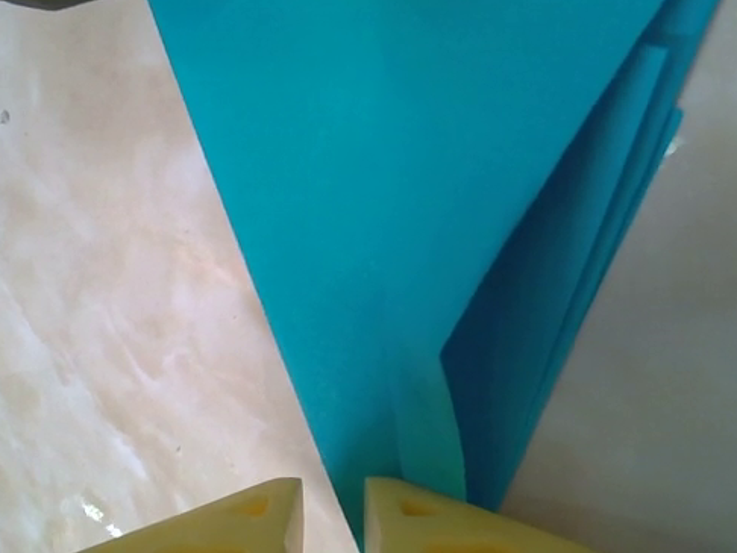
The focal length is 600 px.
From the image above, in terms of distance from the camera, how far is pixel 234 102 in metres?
0.10

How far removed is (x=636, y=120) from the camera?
0.07 metres

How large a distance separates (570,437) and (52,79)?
0.13 m

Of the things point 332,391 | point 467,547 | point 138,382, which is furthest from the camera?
point 138,382

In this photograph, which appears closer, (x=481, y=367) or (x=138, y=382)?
(x=481, y=367)

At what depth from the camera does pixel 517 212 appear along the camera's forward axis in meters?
0.08

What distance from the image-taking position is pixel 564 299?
0.08m

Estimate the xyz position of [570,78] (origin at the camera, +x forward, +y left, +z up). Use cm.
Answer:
(7.1, -2.4, 2.3)

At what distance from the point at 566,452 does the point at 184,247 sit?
0.08 meters

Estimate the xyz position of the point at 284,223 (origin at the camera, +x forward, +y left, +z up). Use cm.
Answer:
(9.8, 1.4, 0.9)

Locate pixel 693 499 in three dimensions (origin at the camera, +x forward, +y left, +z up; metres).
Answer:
(0.072, -0.038, -0.026)

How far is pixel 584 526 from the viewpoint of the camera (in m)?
0.08

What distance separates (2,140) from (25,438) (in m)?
0.08

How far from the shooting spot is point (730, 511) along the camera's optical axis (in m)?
0.07

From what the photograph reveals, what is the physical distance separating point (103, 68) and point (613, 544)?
122mm

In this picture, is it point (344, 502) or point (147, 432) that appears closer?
point (344, 502)

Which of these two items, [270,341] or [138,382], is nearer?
[270,341]

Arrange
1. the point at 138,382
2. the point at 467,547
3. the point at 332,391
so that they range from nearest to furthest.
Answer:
the point at 467,547 < the point at 332,391 < the point at 138,382

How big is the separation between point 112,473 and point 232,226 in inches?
2.98

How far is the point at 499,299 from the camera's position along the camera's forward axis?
8.0cm

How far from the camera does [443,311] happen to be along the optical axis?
85 millimetres

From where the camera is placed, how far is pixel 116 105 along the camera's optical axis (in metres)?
0.12
